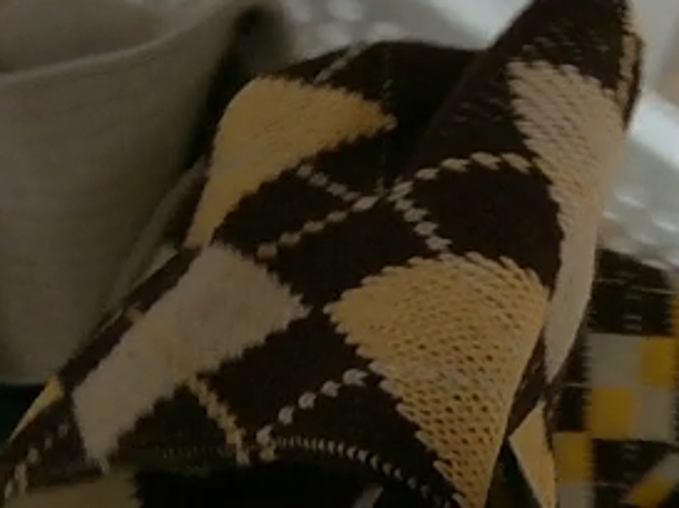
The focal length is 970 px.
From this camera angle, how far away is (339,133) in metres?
0.141

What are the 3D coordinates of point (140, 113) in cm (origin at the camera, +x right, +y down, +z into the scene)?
(-4.2, -2.9, 21.6)

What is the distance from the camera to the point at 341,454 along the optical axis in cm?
10.5

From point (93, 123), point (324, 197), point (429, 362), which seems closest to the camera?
point (429, 362)

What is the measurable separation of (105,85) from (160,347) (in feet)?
0.317

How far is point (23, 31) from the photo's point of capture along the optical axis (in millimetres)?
242

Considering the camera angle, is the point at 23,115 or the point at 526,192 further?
the point at 23,115

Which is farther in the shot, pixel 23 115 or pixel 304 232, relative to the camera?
pixel 23 115

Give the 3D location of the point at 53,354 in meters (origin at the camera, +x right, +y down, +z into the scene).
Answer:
(-0.066, 0.024, 0.234)

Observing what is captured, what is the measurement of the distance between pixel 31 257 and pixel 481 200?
0.456 feet

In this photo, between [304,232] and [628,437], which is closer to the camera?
[304,232]

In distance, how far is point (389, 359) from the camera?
109mm

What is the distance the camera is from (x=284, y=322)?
120 millimetres

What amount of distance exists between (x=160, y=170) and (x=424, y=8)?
0.068m

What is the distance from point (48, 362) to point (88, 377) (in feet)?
0.325

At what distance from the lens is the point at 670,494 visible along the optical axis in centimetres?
25.7

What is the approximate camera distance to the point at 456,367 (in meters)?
0.108

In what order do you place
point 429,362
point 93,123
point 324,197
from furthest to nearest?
1. point 93,123
2. point 324,197
3. point 429,362

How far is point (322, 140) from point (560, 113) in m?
0.035

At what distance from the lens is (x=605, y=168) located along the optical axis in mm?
129

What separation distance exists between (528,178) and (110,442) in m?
0.064

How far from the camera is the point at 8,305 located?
0.231 m

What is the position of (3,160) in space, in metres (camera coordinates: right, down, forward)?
(-0.072, -0.020, 0.221)
